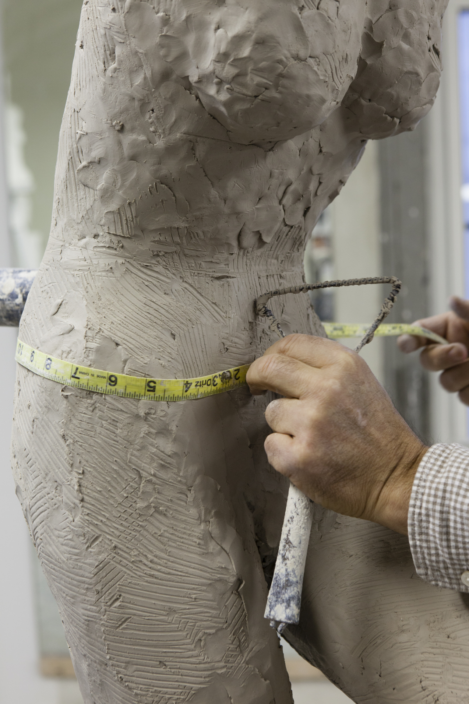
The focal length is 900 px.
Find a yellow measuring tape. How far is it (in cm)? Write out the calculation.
Location: (173, 386)
Edge pixels: (22, 365), (444, 340)
Span in the image = √((444 − 22)² + (365 − 340)²) = 423 px
Actual span ≈ 29.1 cm
Distance = focal length × actual span ÷ span in the image = 900 × 29.1 ÷ 423 = 61.9 cm
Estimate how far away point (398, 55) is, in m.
0.639
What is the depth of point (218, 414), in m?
0.636
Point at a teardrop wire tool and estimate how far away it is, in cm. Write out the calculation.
Location: (295, 499)
Edge pixels: (278, 631), (346, 279)
Span in the image = √((346 − 278)² + (631 − 279)²) = 359 px
Actual span ≈ 23.7 cm
Distance = focal length × actual span ÷ span in the image = 900 × 23.7 ÷ 359 = 59.4 cm
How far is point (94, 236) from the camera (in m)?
0.633
